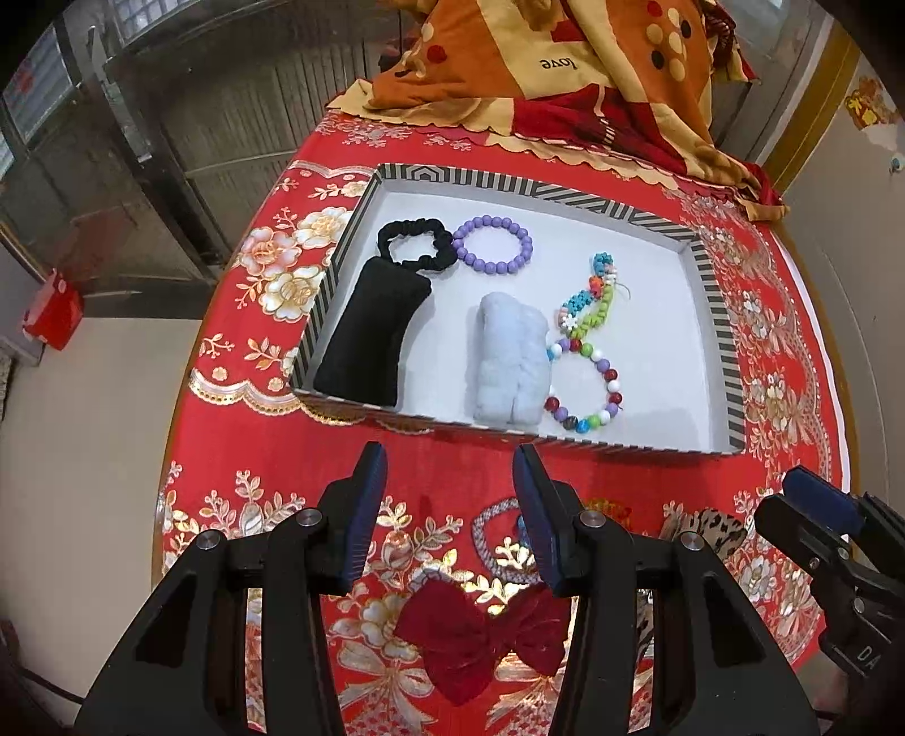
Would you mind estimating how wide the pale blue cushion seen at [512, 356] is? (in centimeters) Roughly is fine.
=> 5 cm
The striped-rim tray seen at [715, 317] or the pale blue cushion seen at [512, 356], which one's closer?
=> the pale blue cushion
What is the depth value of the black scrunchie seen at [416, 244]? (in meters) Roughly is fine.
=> 0.29 m
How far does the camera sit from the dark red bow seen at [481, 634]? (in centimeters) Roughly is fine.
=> 16 cm
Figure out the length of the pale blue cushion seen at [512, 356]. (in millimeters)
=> 83 mm
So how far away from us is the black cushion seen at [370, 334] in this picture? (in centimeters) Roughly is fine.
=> 21 cm
